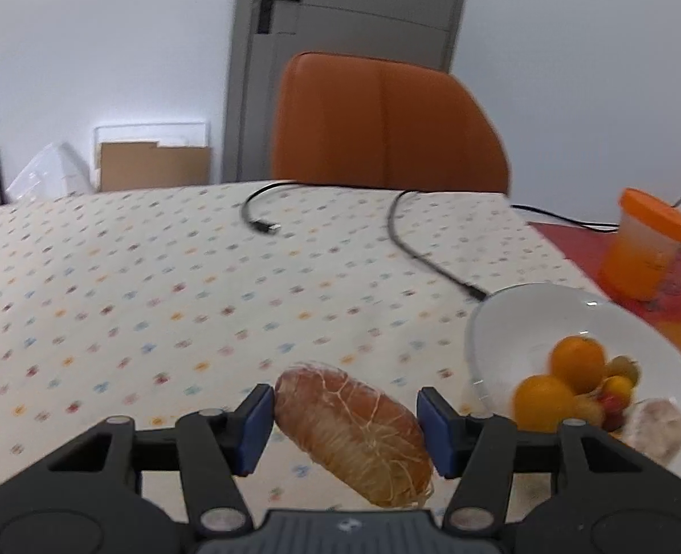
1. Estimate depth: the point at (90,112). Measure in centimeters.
Around 134.6 centimeters.
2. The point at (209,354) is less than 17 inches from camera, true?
Yes.
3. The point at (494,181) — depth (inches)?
Around 28.7 inches.
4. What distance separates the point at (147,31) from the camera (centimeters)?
Around 125.2 centimeters.
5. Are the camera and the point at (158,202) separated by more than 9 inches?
Yes.
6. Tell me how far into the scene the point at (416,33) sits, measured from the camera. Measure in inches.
Around 58.6 inches.
